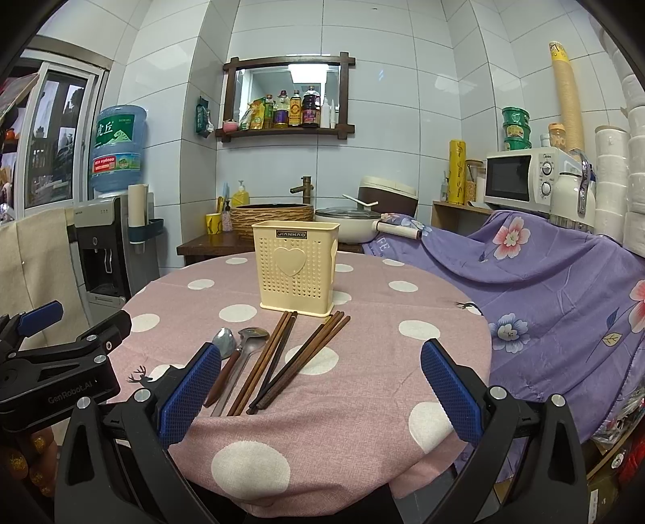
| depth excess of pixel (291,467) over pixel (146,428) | 11 centimeters |
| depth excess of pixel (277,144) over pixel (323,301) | 82 centimeters |
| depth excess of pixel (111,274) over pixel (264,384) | 50 centimeters |
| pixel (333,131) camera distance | 116 centimeters |
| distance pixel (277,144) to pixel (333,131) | 32 centimeters |
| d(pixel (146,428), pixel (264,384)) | 23 centimeters |
